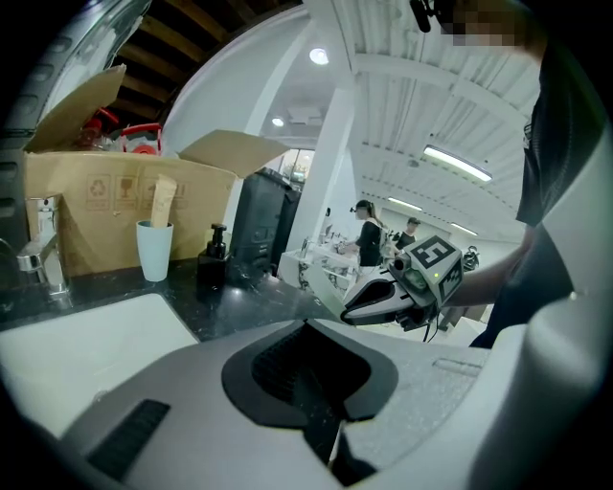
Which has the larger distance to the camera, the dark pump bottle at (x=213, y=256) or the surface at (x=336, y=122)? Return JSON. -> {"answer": "surface at (x=336, y=122)"}
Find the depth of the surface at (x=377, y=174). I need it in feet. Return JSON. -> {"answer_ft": 11.2}
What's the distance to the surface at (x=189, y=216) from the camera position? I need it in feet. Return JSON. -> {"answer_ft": 1.0}
